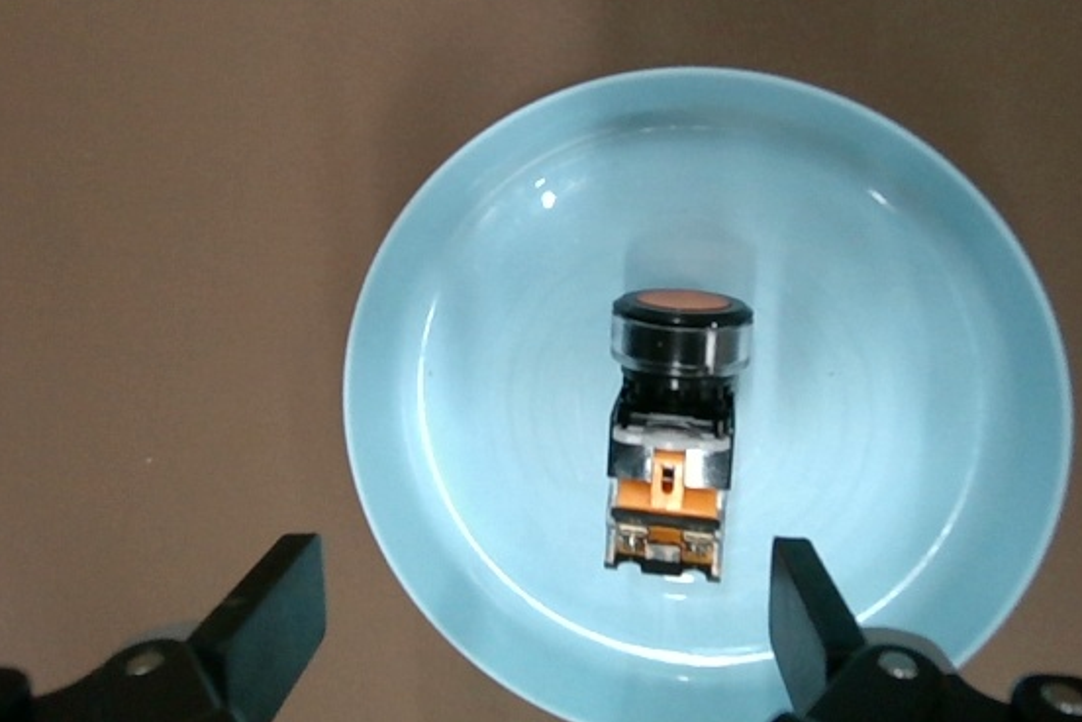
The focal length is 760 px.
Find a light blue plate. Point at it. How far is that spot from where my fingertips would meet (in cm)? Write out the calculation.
Where the fingertips would meet: at (548, 580), depth ≈ 16.4 cm
Light blue plate: at (455, 405), depth ≈ 21.9 cm
Forward = object depth - fingertip depth = 21.9 - 16.4 = 5.5 cm
Right of the fingertips ≈ -3.0 cm
Down from the fingertips ≈ -3.0 cm
Straight-line distance = √(forward² + right² + down²) = √(5.5² + (-3.0)² + (-3.0)²) = 6.9 cm
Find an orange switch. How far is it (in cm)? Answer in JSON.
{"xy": [679, 432], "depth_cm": 17.9}
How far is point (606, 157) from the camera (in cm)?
19.7
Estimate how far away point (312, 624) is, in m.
0.14
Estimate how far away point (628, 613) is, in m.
0.22
